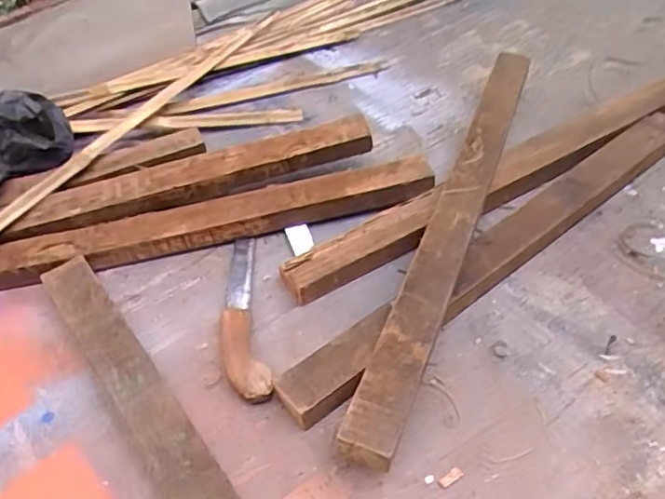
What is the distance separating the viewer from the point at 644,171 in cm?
92.1

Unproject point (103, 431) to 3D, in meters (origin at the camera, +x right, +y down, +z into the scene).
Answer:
(-0.262, 0.208, 0.681)

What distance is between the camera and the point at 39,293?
2.669 ft

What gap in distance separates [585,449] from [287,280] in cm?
40.1

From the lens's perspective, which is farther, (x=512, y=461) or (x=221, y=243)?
(x=221, y=243)

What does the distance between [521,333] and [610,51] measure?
0.713 m

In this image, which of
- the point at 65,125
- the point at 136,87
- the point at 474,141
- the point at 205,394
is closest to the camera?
the point at 205,394

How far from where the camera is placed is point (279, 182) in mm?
925

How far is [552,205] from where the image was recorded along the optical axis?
847 mm

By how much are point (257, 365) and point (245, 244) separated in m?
0.213

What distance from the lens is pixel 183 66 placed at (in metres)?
1.141

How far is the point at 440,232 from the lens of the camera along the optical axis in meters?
0.771

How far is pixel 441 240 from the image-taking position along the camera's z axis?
75.9 centimetres

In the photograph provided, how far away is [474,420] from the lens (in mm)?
668

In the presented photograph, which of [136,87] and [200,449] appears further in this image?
[136,87]

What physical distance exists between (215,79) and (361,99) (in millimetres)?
287

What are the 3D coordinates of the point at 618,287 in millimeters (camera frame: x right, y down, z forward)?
(378, 50, 785)

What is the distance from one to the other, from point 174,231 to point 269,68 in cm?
52.1

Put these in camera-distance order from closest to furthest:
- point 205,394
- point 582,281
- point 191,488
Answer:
point 191,488 → point 205,394 → point 582,281

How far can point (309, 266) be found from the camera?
78.3 cm

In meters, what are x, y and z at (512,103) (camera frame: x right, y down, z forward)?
(0.289, -0.234, 0.955)

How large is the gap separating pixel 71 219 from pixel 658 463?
0.805m

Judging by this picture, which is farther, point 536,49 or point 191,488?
point 536,49
